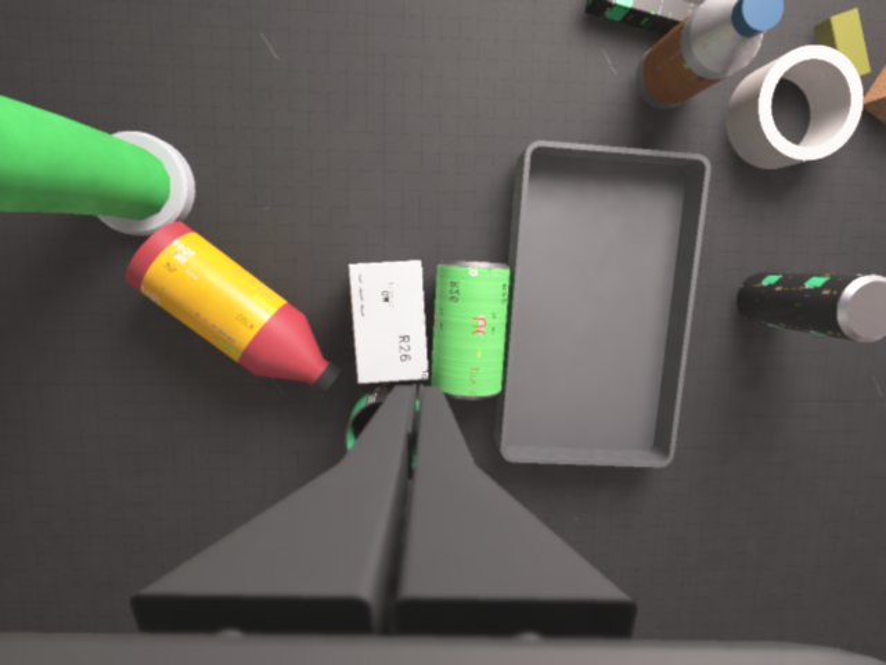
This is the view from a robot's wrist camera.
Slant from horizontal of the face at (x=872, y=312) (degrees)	0°
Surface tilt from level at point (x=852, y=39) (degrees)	0°
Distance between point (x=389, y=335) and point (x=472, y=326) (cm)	7.3 centimeters
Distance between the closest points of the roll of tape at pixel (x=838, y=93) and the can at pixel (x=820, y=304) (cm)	10.2 centimeters
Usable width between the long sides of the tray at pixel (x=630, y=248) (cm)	16.4 centimeters
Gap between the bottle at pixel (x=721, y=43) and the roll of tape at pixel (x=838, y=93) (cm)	4.0 centimeters
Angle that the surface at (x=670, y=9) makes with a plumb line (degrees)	90°
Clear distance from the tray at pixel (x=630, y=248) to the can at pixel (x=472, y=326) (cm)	0.4 centimeters
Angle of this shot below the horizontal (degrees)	81°
